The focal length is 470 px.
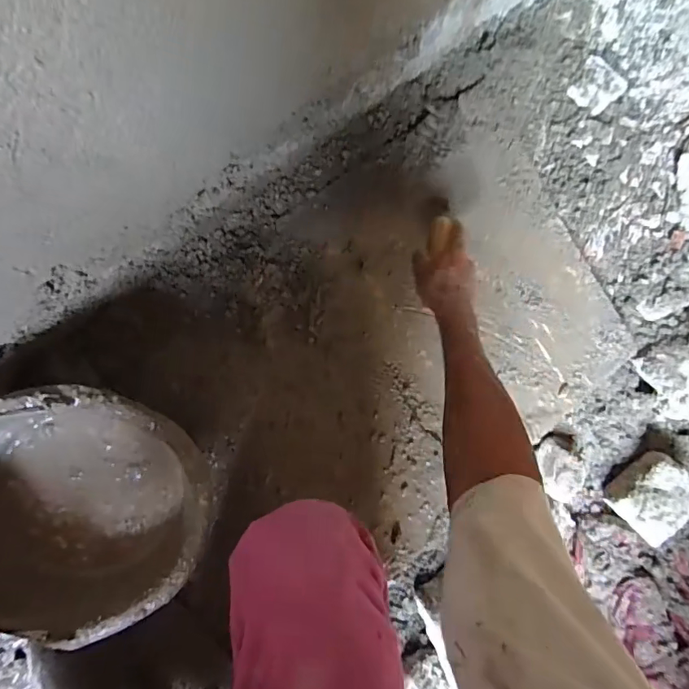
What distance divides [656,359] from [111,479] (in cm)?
84.6

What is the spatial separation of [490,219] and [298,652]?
2.085 ft

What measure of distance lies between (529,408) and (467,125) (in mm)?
444

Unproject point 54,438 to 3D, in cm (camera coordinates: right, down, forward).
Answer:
(-32.4, 10.7, 52.1)

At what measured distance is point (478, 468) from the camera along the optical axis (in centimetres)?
39.9

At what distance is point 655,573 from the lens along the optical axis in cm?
79.8

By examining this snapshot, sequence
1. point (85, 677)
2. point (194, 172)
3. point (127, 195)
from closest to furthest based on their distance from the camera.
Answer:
1. point (127, 195)
2. point (194, 172)
3. point (85, 677)

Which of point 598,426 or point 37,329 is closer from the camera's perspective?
point 37,329

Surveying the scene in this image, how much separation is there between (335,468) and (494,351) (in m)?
0.31

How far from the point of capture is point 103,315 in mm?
604

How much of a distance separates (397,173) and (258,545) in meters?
0.56

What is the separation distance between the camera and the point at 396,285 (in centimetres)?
70.9

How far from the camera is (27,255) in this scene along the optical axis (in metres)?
0.37

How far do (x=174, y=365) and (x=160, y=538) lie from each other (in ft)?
0.73

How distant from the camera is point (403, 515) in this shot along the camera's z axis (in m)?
0.67

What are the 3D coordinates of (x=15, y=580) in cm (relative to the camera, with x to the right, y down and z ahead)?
(-35.1, 25.2, 49.1)

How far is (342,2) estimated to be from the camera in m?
0.39

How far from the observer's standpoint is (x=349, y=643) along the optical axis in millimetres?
354

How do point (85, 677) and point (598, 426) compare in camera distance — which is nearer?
point (85, 677)

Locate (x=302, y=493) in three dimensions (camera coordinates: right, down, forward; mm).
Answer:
(-59, 207, 648)

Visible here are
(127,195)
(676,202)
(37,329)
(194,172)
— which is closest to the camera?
(127,195)

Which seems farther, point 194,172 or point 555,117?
point 555,117

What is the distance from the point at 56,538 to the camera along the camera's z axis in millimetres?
514
